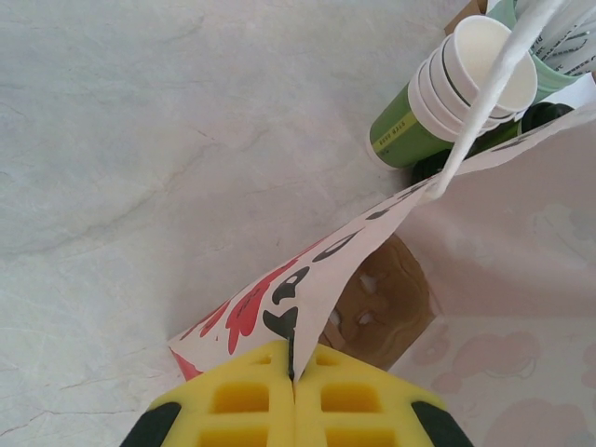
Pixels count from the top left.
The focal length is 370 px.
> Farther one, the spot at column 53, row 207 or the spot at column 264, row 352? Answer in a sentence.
I'd go with the spot at column 53, row 207.
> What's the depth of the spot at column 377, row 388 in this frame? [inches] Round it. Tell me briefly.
Roughly 3 inches.
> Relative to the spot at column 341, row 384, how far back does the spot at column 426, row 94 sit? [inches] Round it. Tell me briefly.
10 inches behind.
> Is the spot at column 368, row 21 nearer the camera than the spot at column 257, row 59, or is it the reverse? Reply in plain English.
The spot at column 257, row 59, by the look of it.
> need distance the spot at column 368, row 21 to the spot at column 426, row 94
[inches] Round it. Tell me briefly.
~9 inches
